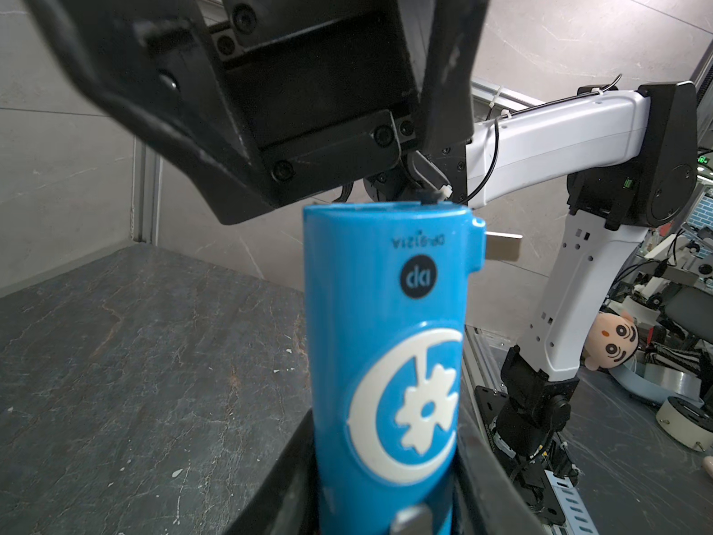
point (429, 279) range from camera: 56mm
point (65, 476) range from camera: 305mm
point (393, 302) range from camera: 56mm
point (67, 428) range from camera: 340mm
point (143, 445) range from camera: 341mm
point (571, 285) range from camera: 331mm
